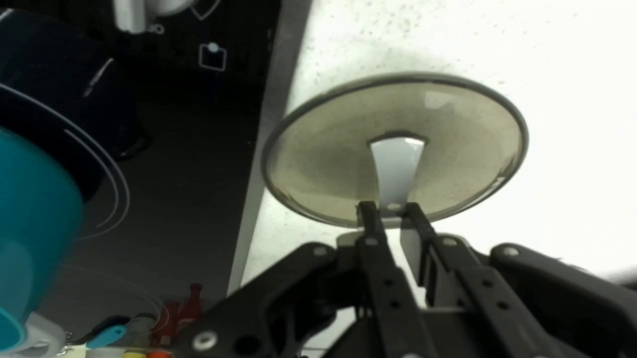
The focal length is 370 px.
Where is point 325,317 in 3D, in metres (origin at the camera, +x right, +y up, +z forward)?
(0.002, -0.046, 0.122)

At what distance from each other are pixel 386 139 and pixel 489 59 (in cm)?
6.3

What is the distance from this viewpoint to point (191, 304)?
0.35m

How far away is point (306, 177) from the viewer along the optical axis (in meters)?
0.17

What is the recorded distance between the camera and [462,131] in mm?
150

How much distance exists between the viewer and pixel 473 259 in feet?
0.37

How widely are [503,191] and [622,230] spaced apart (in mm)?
117

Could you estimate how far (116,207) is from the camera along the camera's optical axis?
0.23 metres

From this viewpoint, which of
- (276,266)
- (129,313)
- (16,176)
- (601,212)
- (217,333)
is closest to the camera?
(217,333)

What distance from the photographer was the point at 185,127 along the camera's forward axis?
185mm

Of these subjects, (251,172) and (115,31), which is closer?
(115,31)

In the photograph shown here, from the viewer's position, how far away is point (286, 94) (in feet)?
0.56

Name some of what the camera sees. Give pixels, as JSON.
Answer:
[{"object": "clear glass lid", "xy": [323, 148]}]

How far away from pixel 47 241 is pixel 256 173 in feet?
0.35

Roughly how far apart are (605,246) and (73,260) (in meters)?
0.42

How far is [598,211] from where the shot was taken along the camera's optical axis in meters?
0.25

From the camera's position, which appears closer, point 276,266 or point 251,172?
point 276,266

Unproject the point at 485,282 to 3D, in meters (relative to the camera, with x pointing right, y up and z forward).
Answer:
(0.044, -0.028, 0.097)
